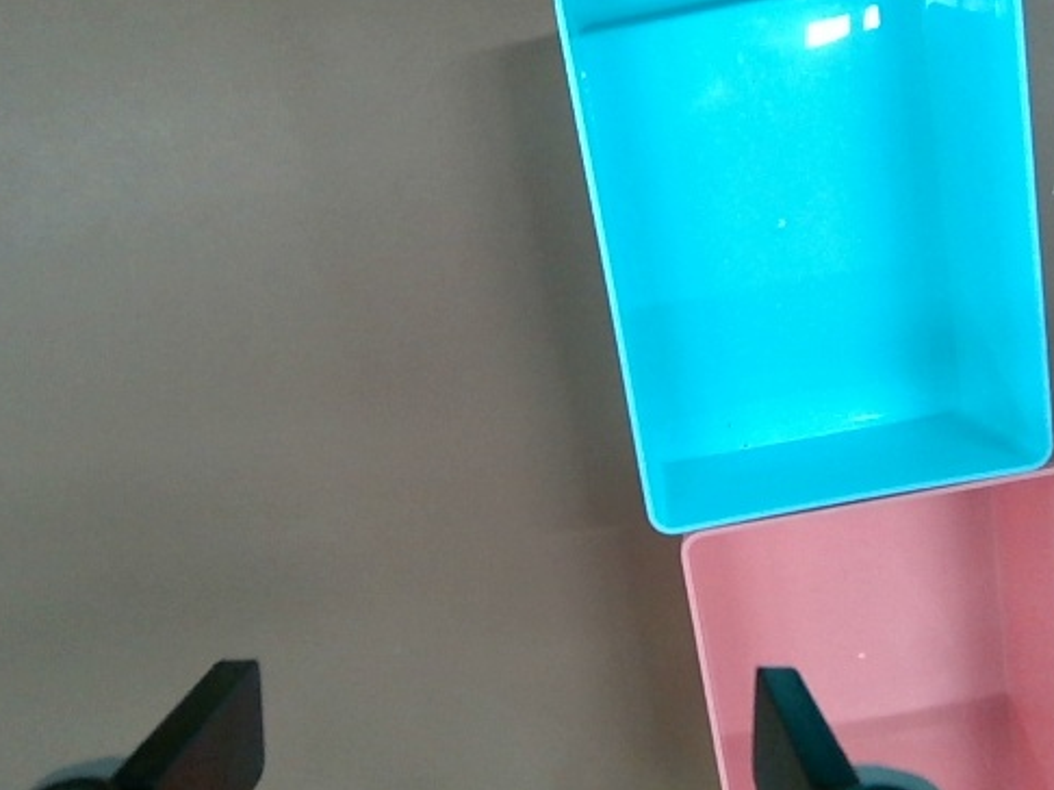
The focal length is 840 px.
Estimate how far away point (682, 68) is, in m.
0.536
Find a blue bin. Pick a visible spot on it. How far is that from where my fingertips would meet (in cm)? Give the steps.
Where the fingertips would meet: at (516, 684), depth ≈ 16.4 cm
Blue bin: at (799, 94), depth ≈ 53.8 cm
Ahead = object depth − fingertip depth = 53.8 − 16.4 = 37.4 cm
Right of the fingertips ≈ 15.7 cm
Down from the fingertips ≈ -24.3 cm
Total distance = √(ahead² + right² + down²) = √(37.4² + 15.7² + (-24.3)²) = 47.3 cm
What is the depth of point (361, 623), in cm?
62.1
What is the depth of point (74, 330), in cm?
57.8
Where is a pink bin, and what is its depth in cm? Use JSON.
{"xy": [929, 613], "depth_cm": 61.4}
